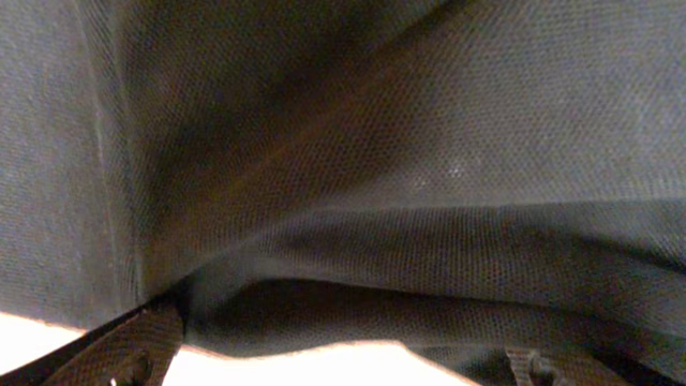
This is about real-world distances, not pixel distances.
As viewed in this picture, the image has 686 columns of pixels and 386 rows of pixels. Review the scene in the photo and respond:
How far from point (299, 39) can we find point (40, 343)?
0.467 feet

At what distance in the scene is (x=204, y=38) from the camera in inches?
3.01

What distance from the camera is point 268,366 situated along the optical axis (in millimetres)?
121

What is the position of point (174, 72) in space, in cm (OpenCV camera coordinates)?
(-3.9, -2.8, 7.9)

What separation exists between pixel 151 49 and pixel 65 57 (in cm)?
2.6

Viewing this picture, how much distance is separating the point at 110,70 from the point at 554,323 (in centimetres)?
11.6

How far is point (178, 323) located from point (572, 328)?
0.096 m

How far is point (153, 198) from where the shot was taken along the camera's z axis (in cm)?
8.9

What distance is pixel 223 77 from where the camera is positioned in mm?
79

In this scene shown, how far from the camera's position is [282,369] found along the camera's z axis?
4.75 inches

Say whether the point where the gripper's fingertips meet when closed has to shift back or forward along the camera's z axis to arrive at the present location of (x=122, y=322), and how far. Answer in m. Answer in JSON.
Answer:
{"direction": "back", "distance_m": 0.020}

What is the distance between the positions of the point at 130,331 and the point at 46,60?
0.069m

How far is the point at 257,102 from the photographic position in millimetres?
81

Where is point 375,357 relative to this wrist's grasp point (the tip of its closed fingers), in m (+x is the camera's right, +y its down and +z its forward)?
(0.011, 0.020, 0.019)

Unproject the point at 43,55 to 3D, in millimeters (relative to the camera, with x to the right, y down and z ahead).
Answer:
(-74, -34, 85)

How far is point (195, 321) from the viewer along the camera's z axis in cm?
9.7

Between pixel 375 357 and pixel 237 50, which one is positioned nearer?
pixel 237 50

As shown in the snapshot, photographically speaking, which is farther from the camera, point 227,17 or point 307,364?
point 307,364

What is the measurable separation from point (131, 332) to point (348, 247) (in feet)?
0.169

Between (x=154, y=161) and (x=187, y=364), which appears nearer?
(x=154, y=161)

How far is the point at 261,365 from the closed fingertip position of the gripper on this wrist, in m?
0.046

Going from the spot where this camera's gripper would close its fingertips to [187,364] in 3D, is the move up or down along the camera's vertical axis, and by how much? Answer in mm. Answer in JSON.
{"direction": "down", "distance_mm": 27}

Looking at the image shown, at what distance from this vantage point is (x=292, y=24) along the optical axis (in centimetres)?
7.5

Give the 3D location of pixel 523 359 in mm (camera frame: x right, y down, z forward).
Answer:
(44, 41, 85)

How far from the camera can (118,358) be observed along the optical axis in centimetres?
7.1
